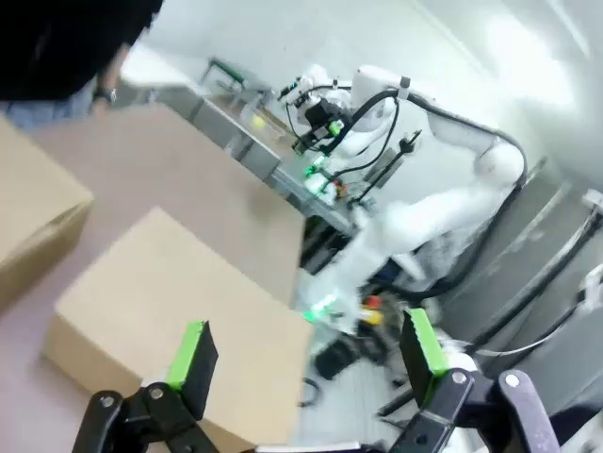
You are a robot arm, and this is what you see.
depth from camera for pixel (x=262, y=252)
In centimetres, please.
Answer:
Around 73.0 cm.
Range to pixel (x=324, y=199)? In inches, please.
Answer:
Around 80.5 in.
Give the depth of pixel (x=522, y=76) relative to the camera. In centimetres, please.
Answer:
Around 225.4 cm.
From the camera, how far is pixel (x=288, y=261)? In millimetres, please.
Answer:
Around 786 mm.
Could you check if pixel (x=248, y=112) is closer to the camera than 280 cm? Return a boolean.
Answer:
True
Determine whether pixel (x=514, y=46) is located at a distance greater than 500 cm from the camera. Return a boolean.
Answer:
False
